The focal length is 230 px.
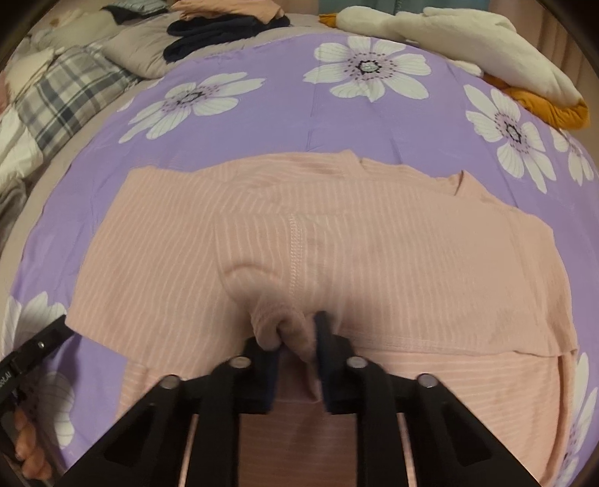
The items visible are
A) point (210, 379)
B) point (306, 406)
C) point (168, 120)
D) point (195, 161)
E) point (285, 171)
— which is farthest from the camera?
point (168, 120)

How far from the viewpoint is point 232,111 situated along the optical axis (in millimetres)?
276

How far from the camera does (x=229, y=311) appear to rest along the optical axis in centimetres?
11.7

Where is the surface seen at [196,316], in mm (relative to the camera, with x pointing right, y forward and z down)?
(-57, 115, 39)

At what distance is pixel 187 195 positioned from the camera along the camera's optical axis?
15.4cm

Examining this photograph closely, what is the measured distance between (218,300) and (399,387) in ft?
0.322

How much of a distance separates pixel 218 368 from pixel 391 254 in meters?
0.122

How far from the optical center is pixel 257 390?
0.068 m

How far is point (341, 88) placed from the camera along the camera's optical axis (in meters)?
0.311

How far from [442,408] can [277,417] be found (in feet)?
0.267

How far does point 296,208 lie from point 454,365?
151 millimetres

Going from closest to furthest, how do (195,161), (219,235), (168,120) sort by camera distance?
(219,235)
(195,161)
(168,120)

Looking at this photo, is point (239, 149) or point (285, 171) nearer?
point (285, 171)

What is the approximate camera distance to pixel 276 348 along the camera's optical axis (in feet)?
0.290

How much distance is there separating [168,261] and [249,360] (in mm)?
89

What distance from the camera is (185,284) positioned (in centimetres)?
12.4

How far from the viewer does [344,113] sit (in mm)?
263

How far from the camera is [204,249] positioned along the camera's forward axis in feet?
0.443

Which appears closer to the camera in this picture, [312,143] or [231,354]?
[231,354]

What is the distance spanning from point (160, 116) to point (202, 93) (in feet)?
0.288

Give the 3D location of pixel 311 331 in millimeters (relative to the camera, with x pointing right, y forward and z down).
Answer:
(5, 100, 39)

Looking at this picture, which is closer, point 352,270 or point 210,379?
point 210,379

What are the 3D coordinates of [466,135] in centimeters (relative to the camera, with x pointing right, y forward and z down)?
(23.6, 24.5, -15.9)
